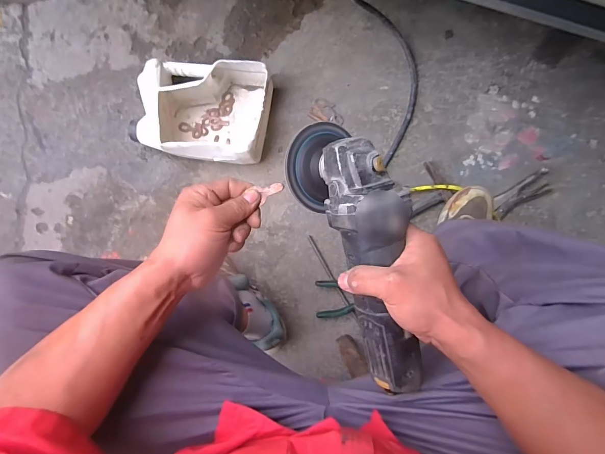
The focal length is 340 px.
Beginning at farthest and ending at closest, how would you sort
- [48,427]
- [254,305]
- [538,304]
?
[254,305], [538,304], [48,427]

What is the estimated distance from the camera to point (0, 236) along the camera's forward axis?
0.781 meters

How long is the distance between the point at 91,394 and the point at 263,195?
9.27 inches

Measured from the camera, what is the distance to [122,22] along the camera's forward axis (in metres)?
0.812

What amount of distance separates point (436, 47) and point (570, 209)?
18.48 inches

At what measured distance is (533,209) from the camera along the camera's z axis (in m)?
0.761

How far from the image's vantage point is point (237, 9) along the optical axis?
2.722ft

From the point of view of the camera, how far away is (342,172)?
1.022 feet

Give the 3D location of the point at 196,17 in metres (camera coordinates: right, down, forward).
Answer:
(-0.253, -0.500, 0.820)

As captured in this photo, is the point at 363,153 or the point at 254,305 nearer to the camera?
the point at 363,153

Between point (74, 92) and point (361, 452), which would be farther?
point (74, 92)

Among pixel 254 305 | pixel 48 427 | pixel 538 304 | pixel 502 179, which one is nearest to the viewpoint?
pixel 48 427

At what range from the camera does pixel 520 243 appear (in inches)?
19.11

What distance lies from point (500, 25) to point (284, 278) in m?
0.754

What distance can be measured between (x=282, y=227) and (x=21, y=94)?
68.0cm

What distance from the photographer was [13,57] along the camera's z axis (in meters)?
0.797

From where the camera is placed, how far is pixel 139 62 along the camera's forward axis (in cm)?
81.2

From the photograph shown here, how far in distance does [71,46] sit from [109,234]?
450mm

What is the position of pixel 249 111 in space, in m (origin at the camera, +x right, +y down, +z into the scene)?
(-0.123, -0.269, 0.802)

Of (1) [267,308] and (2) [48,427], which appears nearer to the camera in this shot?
(2) [48,427]

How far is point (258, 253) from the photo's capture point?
772 mm

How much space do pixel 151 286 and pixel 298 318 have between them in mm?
494

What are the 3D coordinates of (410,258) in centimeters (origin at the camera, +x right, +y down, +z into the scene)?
(9.7, 2.8, 30.8)
